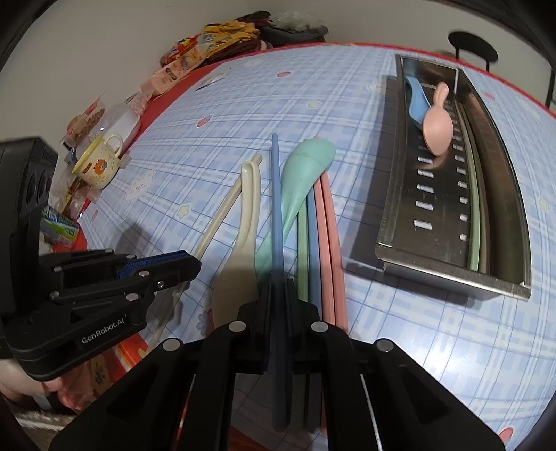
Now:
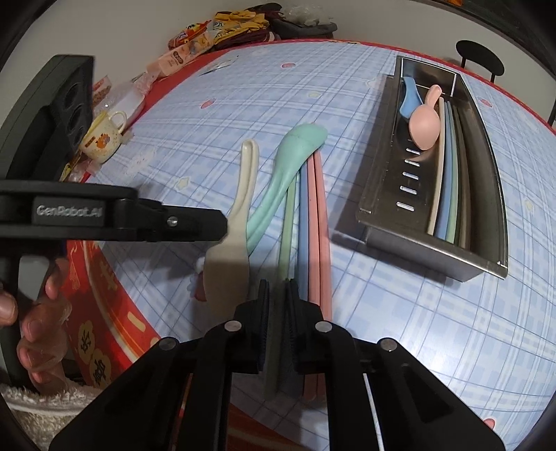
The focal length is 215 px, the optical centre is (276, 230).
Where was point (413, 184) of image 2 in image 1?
[428, 198]
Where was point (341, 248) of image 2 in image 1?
[357, 279]
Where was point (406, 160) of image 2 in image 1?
[418, 171]
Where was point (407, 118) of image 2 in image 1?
[420, 123]
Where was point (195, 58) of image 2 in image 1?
[188, 74]
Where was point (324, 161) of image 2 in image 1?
[332, 179]
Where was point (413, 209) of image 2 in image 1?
[430, 227]
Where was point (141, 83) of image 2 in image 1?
[136, 103]
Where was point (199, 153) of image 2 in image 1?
[198, 177]
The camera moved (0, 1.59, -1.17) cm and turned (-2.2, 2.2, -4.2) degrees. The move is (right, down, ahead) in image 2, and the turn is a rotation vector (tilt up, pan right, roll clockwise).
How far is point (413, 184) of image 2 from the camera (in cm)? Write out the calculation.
In image 1: (428, 198)
Lens distortion: too large to triangulate
Depth ≈ 14.0 cm
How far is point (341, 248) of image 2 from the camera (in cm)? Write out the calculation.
In image 1: (357, 279)
Lens distortion: too large to triangulate
Depth ≈ 13.4 cm
